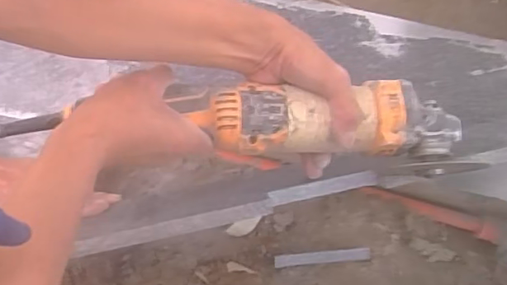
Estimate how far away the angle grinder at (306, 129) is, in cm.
51.3
